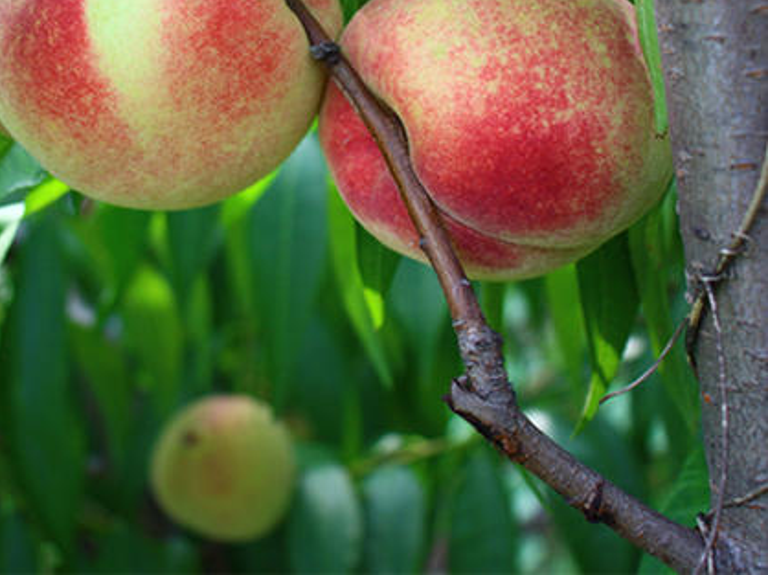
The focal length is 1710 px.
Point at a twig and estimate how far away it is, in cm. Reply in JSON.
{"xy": [651, 368], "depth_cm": 32.6}
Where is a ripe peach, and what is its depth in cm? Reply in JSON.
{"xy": [155, 37], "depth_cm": 35.4}
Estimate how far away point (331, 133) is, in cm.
37.9
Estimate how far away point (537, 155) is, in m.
0.345
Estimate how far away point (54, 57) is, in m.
0.359
